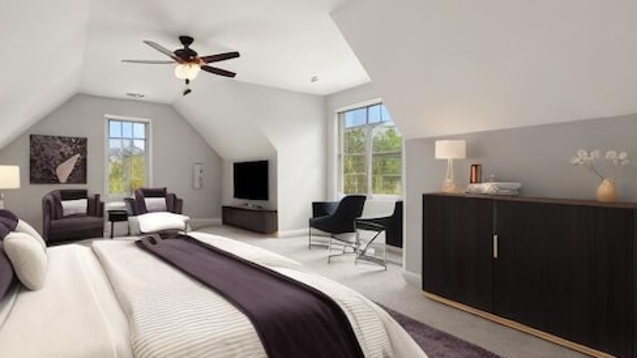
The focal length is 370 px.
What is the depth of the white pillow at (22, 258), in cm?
192.9
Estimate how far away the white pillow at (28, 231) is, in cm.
274.8
